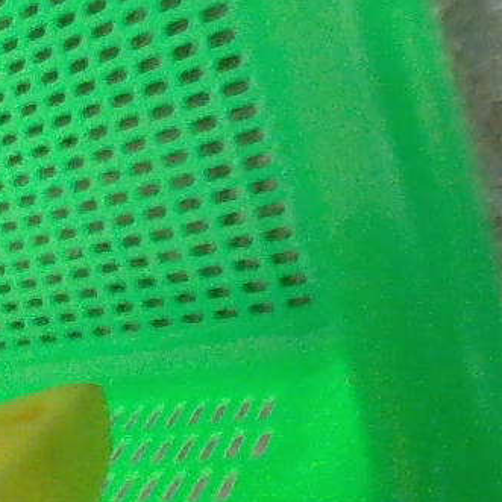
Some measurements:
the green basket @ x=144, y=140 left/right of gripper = Left
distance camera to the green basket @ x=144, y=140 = 17.3 cm
